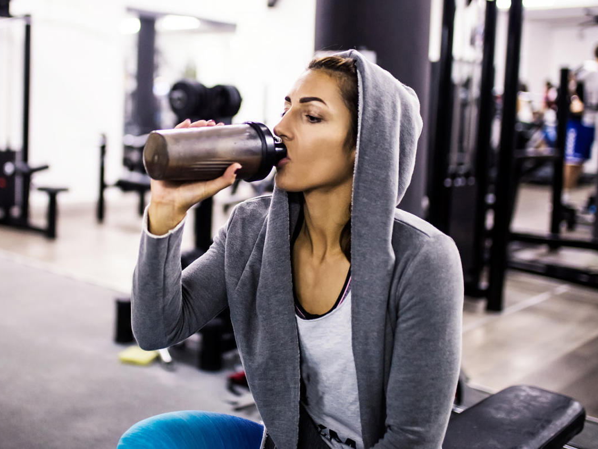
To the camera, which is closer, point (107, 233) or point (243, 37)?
point (107, 233)

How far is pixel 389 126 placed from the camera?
108 cm

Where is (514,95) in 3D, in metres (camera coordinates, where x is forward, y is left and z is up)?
(3.65, -1.19, 0.72)

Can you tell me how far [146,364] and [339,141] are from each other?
216cm

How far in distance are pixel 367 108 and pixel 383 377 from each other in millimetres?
447

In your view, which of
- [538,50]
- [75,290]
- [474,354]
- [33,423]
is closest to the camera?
[33,423]

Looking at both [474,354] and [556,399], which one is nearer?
[556,399]

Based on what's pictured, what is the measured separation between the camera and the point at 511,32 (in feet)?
11.9

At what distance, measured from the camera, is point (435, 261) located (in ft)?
3.47

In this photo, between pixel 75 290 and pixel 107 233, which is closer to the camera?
pixel 75 290

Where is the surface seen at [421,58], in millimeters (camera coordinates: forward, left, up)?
(2464, -456, 621)

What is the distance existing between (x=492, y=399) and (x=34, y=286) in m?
3.44

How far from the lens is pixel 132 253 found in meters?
5.29

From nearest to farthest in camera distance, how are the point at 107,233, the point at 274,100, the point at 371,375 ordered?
the point at 371,375, the point at 107,233, the point at 274,100

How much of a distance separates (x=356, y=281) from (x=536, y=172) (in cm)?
1117

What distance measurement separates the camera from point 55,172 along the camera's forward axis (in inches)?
276

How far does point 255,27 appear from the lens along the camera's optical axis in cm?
728

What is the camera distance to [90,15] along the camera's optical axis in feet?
22.9

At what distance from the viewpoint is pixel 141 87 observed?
10.1m

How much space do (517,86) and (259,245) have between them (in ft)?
9.27

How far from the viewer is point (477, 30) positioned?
13.8 feet

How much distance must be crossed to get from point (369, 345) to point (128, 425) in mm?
1606

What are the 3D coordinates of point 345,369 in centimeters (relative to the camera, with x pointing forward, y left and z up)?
(116, -8, -26)
